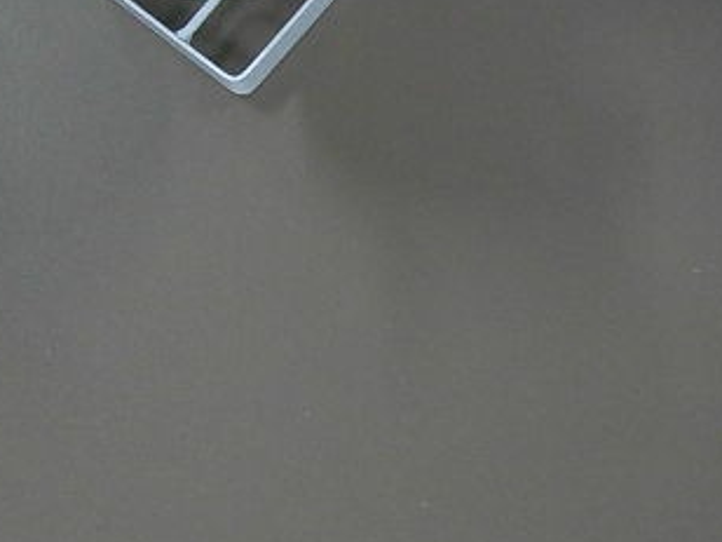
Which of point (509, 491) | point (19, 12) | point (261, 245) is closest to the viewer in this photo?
point (509, 491)

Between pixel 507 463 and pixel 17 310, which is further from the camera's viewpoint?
pixel 17 310

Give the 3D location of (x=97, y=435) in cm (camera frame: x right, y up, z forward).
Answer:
(-8.4, -5.3, 36.6)

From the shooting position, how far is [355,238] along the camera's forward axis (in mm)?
370

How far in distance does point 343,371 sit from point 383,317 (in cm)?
2.2

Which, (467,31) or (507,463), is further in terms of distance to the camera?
(467,31)

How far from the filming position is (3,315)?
14.81 inches

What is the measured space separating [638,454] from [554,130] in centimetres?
11.3

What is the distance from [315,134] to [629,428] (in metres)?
0.145

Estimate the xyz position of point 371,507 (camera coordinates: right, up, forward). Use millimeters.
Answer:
(4, -76, 352)

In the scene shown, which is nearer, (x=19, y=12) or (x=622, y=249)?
(x=622, y=249)

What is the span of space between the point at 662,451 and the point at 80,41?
24.3 cm

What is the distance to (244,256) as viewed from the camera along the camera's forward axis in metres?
0.372

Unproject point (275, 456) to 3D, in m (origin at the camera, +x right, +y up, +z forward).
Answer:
(-0.027, -0.060, 0.359)

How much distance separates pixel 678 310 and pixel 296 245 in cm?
13.0

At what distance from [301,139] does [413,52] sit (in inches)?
1.96

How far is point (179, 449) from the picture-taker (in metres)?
0.362

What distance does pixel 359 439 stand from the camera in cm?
35.7

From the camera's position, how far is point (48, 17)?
39.5cm

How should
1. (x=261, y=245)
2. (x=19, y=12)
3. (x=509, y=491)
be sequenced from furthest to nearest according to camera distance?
1. (x=19, y=12)
2. (x=261, y=245)
3. (x=509, y=491)

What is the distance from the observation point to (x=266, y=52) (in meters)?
0.370

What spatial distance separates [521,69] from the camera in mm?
375

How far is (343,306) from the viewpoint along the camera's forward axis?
0.366 m
